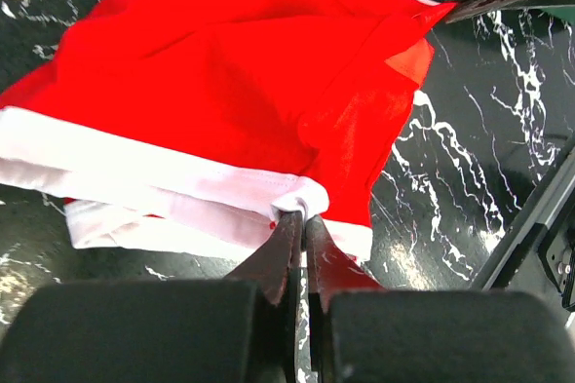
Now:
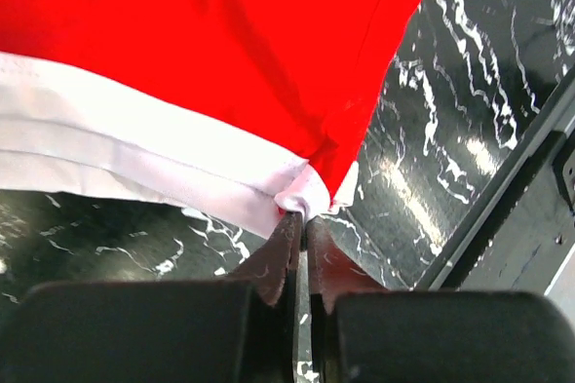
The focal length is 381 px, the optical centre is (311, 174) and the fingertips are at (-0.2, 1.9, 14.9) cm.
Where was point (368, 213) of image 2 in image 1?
[391, 284]
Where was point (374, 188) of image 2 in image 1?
[396, 265]
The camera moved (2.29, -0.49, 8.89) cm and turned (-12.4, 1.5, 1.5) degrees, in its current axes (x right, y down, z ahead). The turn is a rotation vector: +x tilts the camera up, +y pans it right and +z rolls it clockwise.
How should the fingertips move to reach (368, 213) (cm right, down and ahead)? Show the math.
Same point in image 1: (391, 284)
Lens distortion: small
Corrected for the turn = (391, 284) rotated by (12.4, -1.5, -1.5) degrees = (380, 196)
Disparity in y = 196 − 213 = -17 px
Pixels from centre = 196 − 174 = 22 px
Depth = (focal length × move down − pixels from centre × move ahead) ÷ disparity = (381 × (-0.49) − 22 × 8.89) ÷ (-17) = (-186.69 − 195.58) ÷ (-17) = -382.27 ÷ (-17) = 22.5 cm
Right of the camera = (x − centre x) × depth ÷ focal length = (368 − 311) × 22.5 ÷ 381 = 3.4 cm
Down from the camera = (y − centre y) × depth ÷ focal length = (213 − 174) × 22.5 ÷ 381 = 2.3 cm
Offset = (right, down, depth) − fingertips = (3.4, 2.3, 22.5) − (-0.2, 1.9, 14.9) = (3.6, 0.4, 7.6) cm
Between the fingers? no
